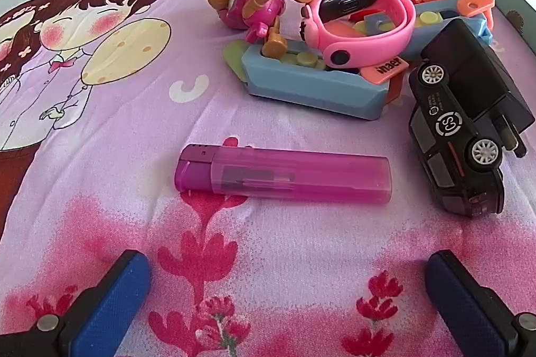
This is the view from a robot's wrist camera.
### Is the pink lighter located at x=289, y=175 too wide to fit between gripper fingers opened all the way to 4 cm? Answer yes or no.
no

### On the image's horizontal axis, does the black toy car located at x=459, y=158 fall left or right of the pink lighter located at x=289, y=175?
right

